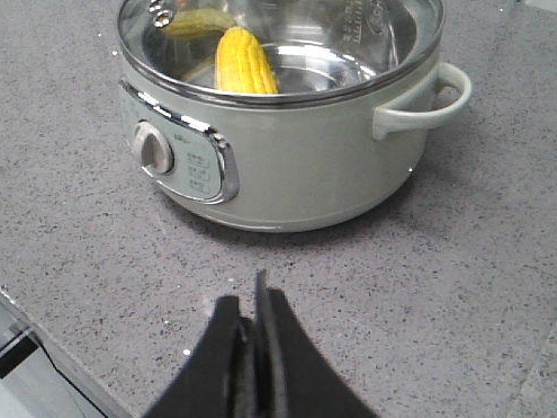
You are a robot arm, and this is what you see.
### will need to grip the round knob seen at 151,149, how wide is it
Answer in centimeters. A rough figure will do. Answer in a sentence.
It measures about 4 centimetres.

